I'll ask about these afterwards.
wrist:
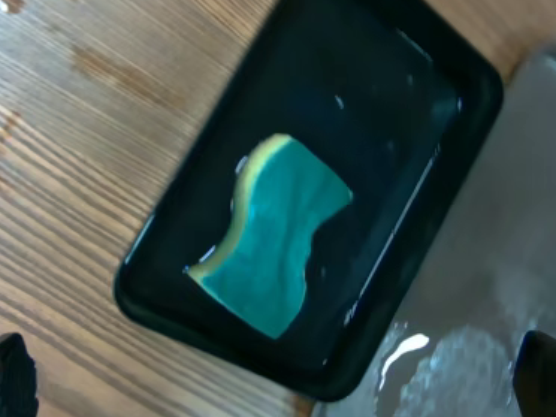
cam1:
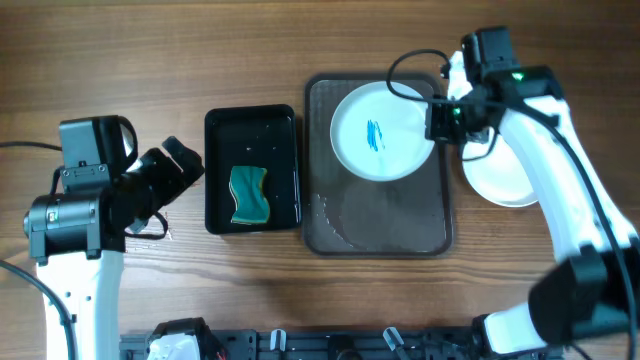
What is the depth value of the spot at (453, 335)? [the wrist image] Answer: about 416 mm
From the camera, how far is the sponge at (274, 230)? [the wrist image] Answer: about 315 mm
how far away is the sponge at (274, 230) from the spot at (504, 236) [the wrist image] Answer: about 227 mm
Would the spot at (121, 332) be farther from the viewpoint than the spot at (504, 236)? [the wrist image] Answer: no
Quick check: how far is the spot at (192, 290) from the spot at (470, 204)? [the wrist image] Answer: about 238 mm
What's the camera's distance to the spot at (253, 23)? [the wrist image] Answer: about 316 mm
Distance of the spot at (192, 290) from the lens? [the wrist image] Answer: about 324 mm
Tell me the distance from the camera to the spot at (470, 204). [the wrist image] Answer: about 404 mm
